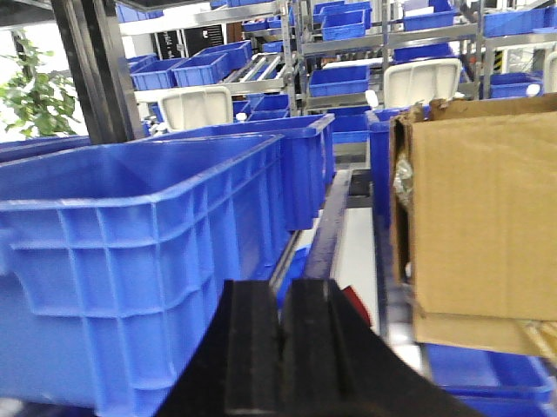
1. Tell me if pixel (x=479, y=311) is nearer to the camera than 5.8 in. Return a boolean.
False
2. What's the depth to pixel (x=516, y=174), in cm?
31.5 cm
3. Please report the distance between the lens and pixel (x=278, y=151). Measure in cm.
61.1 cm
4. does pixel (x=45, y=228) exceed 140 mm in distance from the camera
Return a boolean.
True
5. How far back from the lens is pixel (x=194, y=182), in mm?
305 mm
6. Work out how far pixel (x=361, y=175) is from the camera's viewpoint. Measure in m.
1.082 m
